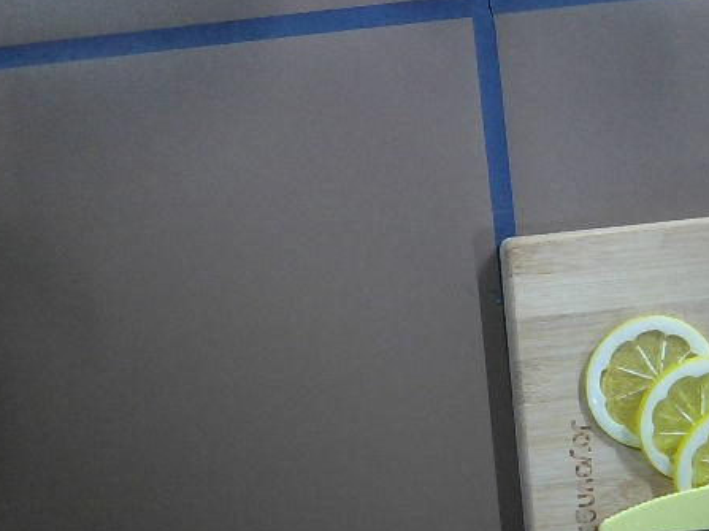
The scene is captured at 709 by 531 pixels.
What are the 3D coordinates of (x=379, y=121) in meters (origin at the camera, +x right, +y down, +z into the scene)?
(0.012, -0.065, 0.340)

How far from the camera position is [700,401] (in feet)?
1.018

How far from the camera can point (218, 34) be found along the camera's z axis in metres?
0.344

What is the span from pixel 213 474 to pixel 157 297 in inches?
3.38

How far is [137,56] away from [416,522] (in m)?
0.248

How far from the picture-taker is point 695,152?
0.332 metres

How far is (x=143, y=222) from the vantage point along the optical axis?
34.6 centimetres

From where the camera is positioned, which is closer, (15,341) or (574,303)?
(574,303)

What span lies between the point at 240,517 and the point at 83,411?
8.7 cm

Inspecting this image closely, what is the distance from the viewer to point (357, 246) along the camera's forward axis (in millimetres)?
341

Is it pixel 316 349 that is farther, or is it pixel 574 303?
pixel 316 349

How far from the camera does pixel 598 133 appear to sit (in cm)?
33.5

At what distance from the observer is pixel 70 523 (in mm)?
346

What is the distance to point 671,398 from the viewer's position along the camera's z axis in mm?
310

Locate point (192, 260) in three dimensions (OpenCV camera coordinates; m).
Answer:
(-0.073, -0.002, 0.344)

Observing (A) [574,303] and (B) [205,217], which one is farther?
(B) [205,217]

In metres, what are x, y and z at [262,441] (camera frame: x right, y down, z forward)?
(-0.043, 0.082, 0.342)

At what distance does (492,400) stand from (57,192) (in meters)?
0.220

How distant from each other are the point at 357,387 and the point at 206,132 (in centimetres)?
13.5

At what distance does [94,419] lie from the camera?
0.346 meters

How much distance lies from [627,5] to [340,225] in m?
0.164
